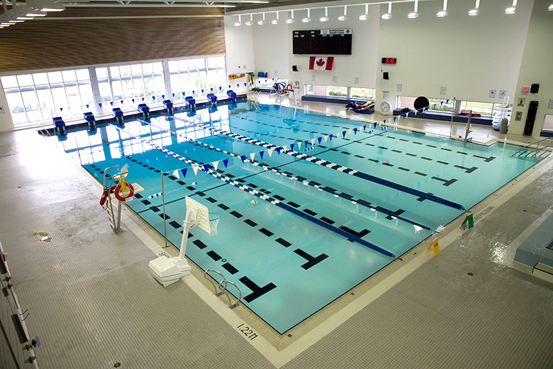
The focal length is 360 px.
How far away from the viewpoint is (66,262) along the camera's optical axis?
18.6 feet

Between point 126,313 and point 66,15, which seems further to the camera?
point 66,15

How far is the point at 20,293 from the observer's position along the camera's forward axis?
500 centimetres

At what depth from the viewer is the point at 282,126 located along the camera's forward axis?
1416cm

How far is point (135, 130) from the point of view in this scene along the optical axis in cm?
1473

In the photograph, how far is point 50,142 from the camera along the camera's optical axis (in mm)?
12812

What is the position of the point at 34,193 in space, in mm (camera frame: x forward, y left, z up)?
(8258, 5520, -205)

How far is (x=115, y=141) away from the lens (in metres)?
13.2

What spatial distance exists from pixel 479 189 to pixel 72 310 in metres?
8.15

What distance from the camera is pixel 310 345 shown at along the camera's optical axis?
407 centimetres

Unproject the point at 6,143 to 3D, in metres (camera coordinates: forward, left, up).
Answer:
(12.71, 9.47, 1.43)

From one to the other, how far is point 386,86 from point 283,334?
42.7 feet

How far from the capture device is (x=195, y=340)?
4.13 meters

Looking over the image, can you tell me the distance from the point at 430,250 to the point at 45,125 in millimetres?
15841

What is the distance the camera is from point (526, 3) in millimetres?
11234

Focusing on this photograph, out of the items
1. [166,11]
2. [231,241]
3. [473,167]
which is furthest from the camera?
[166,11]

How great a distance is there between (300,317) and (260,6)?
51.4ft

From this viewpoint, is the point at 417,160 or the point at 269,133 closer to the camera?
the point at 417,160

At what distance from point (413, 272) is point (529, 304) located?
4.71 ft

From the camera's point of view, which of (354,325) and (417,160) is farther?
(417,160)

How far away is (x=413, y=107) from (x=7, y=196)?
14753mm

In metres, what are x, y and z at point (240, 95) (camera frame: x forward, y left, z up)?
(21.22, 2.08, 5.22)

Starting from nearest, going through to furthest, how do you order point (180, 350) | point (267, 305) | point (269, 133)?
point (180, 350) → point (267, 305) → point (269, 133)
